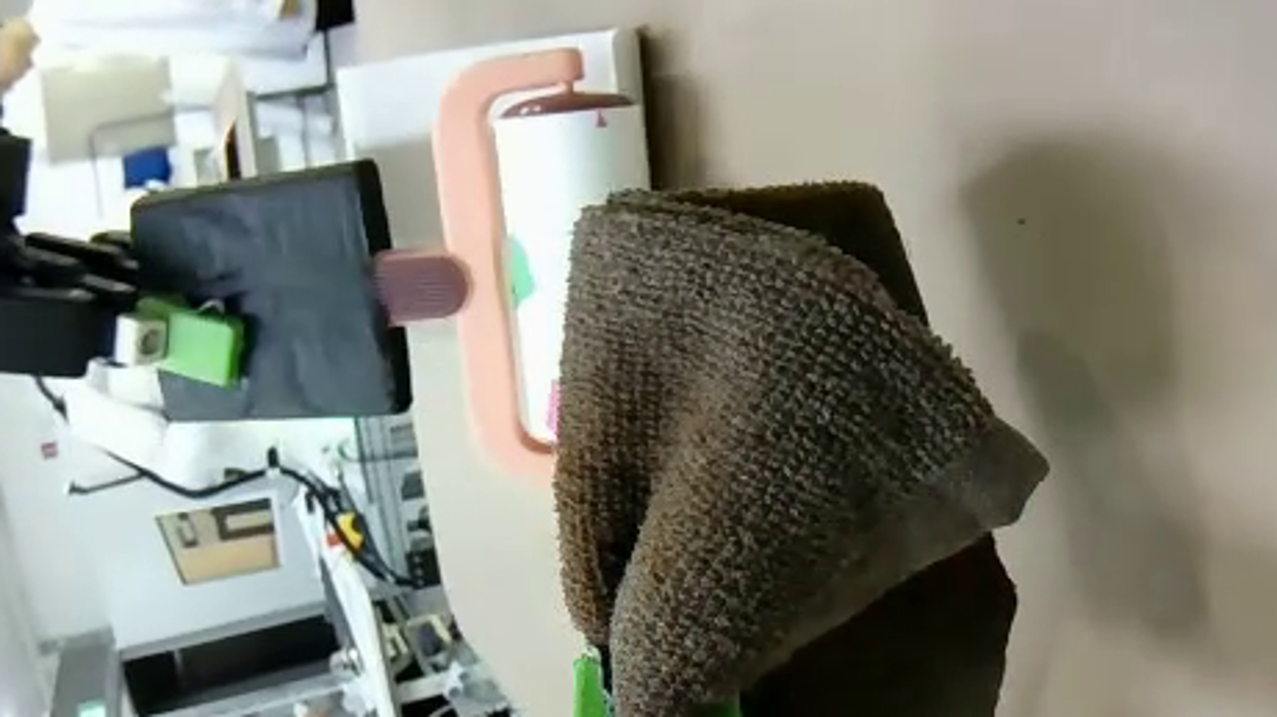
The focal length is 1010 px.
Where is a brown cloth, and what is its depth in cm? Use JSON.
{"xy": [788, 474], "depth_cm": 12.7}
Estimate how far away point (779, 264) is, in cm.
13.0
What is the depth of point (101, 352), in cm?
30.6
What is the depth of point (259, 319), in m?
0.324
